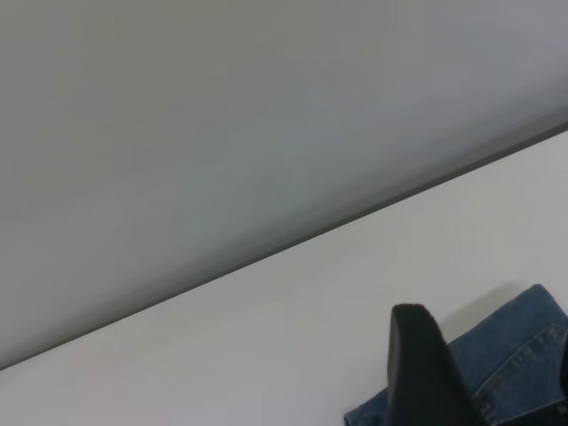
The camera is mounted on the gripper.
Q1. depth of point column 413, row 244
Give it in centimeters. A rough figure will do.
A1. 55 cm

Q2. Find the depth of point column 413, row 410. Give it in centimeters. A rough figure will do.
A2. 8 cm

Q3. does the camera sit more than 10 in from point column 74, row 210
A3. Yep

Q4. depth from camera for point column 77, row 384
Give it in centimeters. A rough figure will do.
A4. 55 cm

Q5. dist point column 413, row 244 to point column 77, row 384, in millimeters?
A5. 364 mm

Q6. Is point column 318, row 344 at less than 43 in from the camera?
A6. Yep

